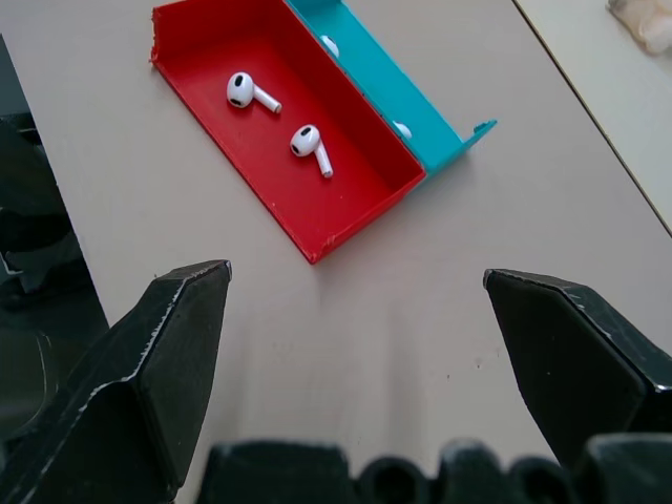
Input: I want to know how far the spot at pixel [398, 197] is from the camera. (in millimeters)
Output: 228mm
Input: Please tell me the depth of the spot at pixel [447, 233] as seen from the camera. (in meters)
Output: 0.253m
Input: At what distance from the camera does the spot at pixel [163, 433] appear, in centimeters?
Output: 6.1cm
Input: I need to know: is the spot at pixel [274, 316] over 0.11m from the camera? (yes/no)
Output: yes
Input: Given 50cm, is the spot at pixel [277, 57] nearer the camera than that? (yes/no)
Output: yes
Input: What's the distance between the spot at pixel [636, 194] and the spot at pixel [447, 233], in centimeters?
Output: 19.6cm
